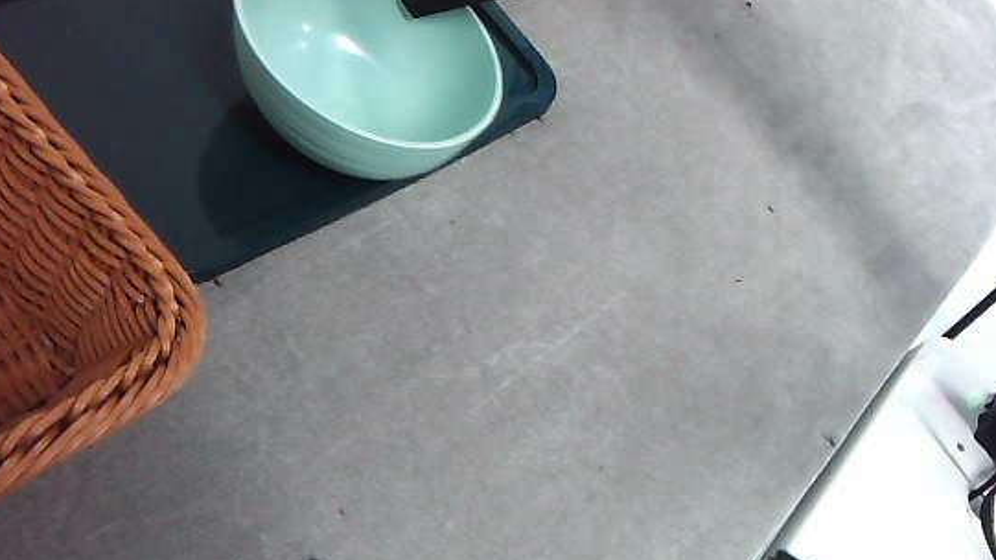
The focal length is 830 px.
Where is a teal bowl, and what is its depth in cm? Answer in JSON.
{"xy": [380, 93], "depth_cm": 42.3}
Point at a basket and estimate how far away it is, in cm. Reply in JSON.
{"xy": [78, 321], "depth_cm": 29.5}
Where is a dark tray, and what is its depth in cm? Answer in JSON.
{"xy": [118, 35], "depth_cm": 37.7}
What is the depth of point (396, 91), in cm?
42.3
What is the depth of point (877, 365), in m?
0.522
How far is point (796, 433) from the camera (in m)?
0.466
